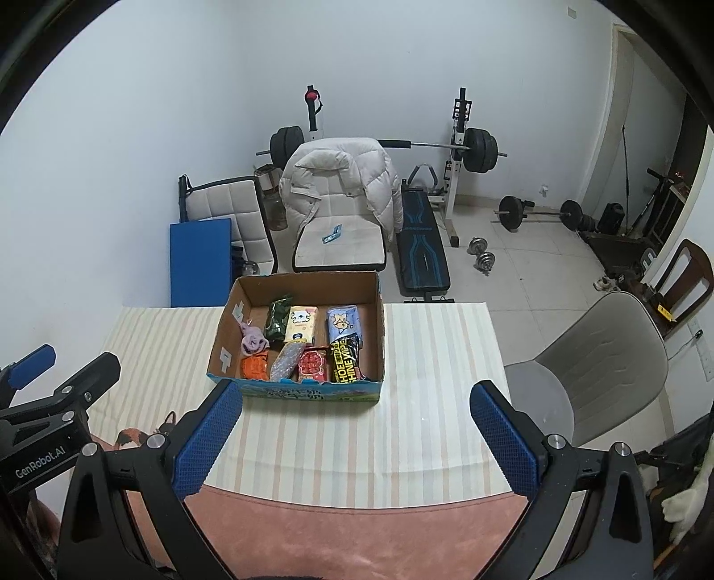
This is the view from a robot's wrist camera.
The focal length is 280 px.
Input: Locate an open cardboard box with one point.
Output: (379,326)
